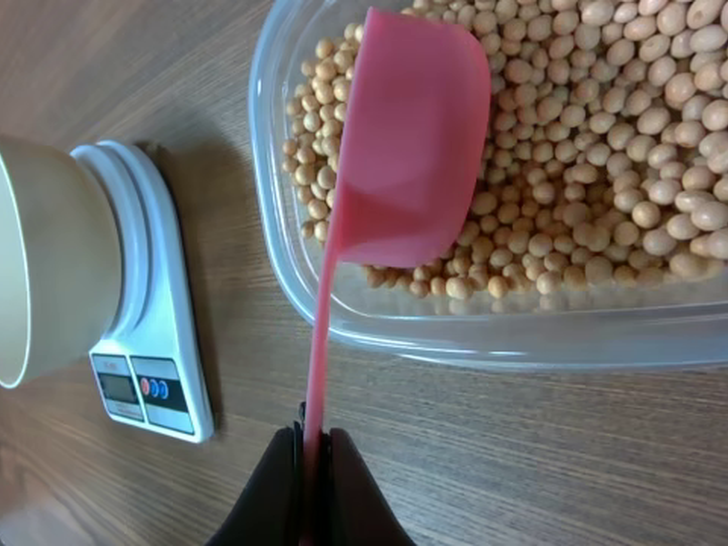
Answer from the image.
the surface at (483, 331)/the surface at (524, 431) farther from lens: the surface at (524, 431)
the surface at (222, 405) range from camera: 319 mm
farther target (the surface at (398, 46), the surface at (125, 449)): the surface at (125, 449)
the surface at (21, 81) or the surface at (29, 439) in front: the surface at (21, 81)
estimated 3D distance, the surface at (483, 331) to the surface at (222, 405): 239 mm
